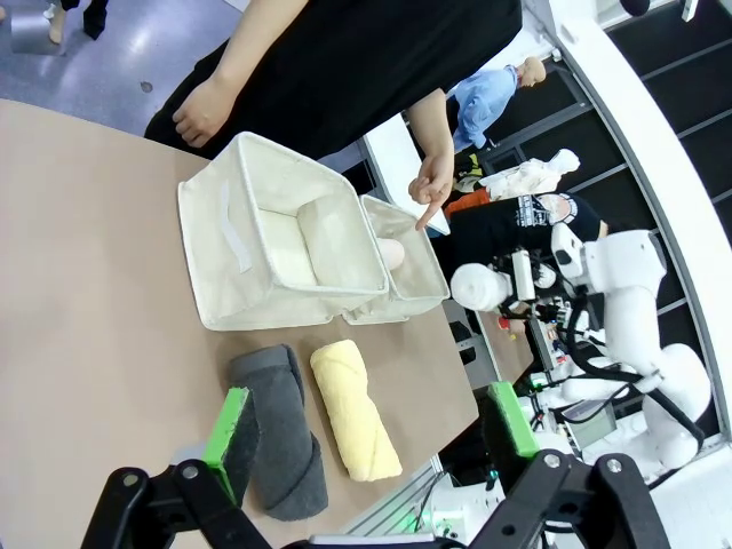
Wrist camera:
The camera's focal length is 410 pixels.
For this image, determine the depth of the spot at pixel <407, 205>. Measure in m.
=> 1.412m
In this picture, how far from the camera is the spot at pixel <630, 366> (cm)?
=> 56.3cm
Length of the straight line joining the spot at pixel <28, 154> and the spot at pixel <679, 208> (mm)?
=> 5117mm
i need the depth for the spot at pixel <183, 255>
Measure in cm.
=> 49.7cm
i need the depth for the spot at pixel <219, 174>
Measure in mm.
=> 503mm
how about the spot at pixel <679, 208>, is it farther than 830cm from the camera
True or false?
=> false
